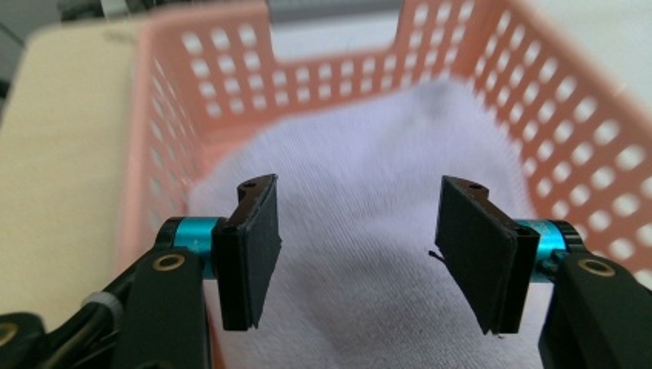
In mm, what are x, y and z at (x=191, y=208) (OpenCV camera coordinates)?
(-78, 14, 194)

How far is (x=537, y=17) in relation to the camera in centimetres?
18.5

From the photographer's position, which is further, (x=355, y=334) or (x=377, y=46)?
(x=377, y=46)

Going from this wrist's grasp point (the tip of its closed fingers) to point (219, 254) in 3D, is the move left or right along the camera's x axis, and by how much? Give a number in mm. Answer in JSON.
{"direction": "left", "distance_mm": 33}

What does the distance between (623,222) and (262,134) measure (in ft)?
0.663

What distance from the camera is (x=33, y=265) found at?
0.636 ft

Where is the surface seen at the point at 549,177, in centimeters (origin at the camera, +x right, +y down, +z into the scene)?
(12.9, -0.4, 19.2)

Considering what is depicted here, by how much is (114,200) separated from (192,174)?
66mm

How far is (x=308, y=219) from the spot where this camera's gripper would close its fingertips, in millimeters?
89

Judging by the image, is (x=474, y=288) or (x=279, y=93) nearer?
(x=474, y=288)

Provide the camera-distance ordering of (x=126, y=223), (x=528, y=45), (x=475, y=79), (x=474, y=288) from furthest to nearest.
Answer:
(x=475, y=79) → (x=528, y=45) → (x=126, y=223) → (x=474, y=288)

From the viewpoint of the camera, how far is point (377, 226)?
19.9 centimetres

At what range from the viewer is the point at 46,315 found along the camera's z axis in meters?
0.180

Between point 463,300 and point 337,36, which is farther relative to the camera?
point 337,36

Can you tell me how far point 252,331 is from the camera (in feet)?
0.546

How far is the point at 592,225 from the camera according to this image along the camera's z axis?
168 millimetres

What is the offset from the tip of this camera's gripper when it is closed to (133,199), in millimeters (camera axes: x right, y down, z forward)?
(-77, -2, 3)

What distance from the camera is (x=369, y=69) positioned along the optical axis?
0.743ft

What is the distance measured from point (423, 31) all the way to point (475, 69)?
53mm

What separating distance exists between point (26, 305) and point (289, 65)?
0.201m

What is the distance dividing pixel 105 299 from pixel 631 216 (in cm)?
20.0

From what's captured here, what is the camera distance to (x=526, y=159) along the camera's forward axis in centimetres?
20.7

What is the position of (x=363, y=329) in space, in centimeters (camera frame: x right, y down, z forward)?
(1.9, 7.4, 16.9)

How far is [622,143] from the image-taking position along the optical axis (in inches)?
5.91

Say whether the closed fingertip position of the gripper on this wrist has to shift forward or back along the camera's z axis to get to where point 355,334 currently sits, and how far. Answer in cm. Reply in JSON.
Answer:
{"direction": "forward", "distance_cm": 5.4}

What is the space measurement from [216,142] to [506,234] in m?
0.198

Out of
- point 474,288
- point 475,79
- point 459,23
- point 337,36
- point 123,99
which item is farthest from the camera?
point 337,36
